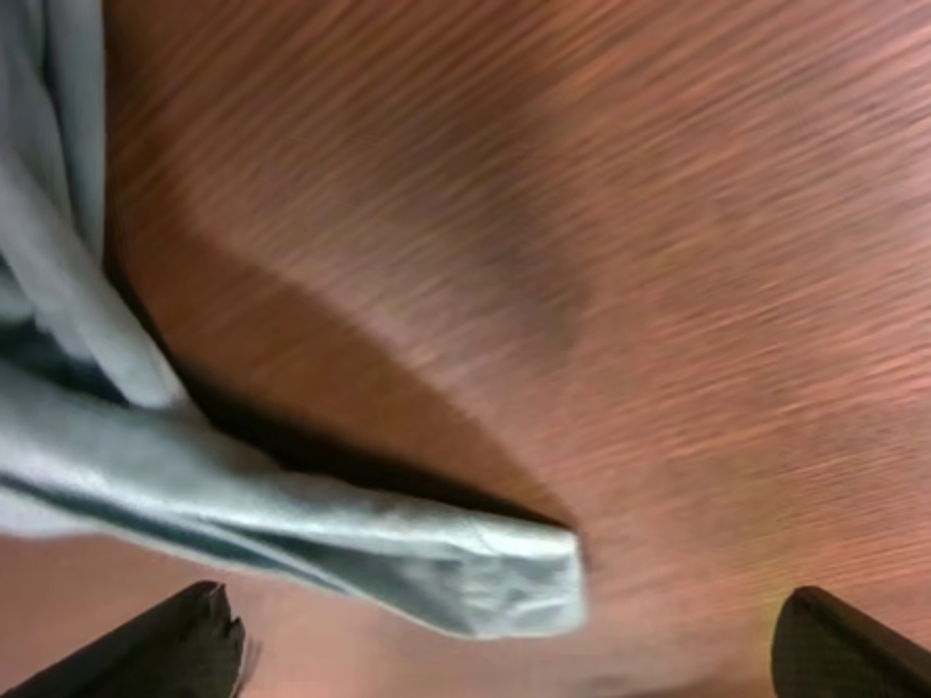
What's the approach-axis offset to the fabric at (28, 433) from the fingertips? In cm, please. 6.6
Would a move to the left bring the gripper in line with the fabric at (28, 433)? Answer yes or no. Yes
